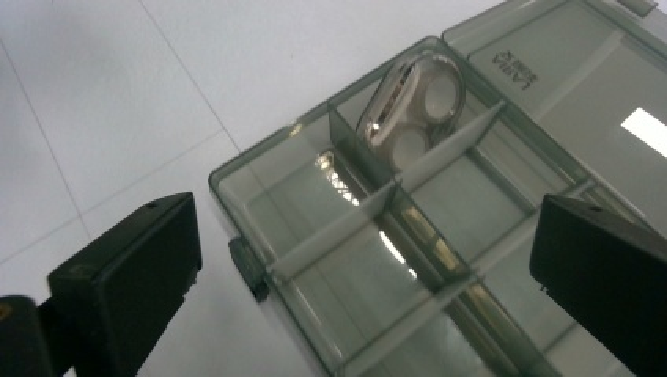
[request] What is the distance between the camera and the spot at pixel (206, 214)?
[reply] 18.4 centimetres.
[request] How far is the spot at pixel (279, 324) from where the picture was taken?
[reply] 16.3 centimetres.
[request] How far away from the viewer does the spot at pixel (315, 250) sit?
[reply] 15.5 centimetres.
